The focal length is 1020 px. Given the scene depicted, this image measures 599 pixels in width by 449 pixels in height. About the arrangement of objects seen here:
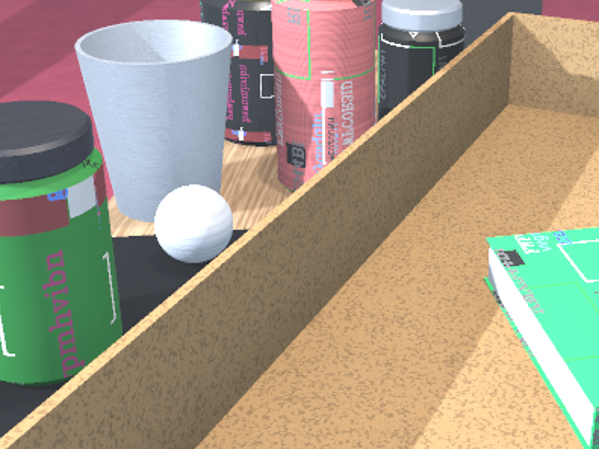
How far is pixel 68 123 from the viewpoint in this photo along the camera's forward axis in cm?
45.3

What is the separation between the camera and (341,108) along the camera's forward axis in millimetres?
618

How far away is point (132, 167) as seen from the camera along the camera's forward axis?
0.61 metres

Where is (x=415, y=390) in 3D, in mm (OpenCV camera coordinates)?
(52, 75, 460)

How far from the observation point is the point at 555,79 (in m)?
0.76

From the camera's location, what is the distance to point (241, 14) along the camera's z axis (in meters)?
0.69

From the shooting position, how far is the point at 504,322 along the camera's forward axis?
0.51 meters

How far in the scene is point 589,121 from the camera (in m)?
0.74

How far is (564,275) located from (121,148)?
268 mm

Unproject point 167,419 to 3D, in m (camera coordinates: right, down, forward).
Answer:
(-0.051, 0.075, 0.407)

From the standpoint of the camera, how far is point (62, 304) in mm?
460
